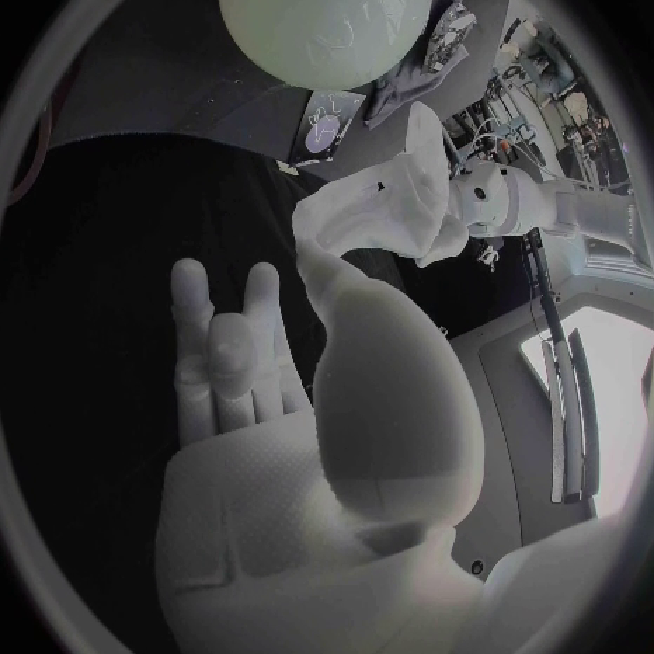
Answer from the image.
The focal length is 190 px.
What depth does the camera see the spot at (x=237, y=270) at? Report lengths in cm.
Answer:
51.9cm
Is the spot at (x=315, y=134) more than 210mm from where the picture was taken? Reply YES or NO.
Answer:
YES
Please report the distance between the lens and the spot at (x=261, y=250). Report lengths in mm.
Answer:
613mm
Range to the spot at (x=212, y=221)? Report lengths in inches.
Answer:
18.3in
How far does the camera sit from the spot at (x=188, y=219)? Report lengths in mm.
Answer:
399mm
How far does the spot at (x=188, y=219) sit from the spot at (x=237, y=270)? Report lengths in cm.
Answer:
19.0cm
